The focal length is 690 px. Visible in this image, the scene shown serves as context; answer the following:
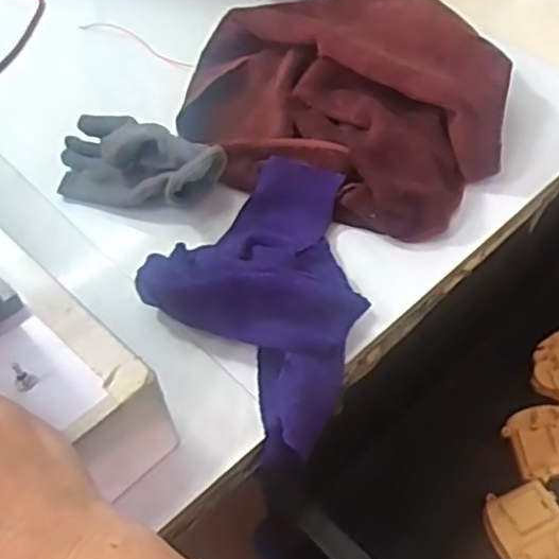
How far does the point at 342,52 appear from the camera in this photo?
505mm

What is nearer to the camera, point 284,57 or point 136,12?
point 284,57

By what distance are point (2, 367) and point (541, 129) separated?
0.407 metres

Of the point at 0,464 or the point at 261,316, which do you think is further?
the point at 261,316

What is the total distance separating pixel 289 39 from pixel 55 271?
24.8 centimetres

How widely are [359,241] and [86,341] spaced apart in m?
0.197

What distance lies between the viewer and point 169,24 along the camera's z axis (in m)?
0.727

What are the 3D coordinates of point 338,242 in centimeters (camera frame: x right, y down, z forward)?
(4.0, -2.5, 46.0)

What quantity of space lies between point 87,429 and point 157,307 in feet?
0.412

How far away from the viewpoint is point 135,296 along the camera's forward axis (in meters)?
0.435

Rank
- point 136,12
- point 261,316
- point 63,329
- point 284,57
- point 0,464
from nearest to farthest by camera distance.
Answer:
point 0,464 → point 63,329 → point 261,316 → point 284,57 → point 136,12

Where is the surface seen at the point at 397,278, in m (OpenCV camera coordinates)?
(0.076, -0.001, 0.443)

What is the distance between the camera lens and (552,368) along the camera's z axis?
2.249 ft

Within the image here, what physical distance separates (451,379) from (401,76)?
359 mm

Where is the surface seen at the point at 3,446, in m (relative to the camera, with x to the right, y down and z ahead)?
(-0.108, 0.065, 0.278)

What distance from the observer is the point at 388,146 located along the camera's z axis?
1.497ft

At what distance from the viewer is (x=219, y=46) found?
1.900 ft

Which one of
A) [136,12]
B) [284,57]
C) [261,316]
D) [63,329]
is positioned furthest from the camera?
[136,12]

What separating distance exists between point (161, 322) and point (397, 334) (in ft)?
0.477

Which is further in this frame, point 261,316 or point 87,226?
point 87,226

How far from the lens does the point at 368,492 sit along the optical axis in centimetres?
69.5

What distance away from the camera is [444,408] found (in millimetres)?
741

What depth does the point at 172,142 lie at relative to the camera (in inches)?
18.17
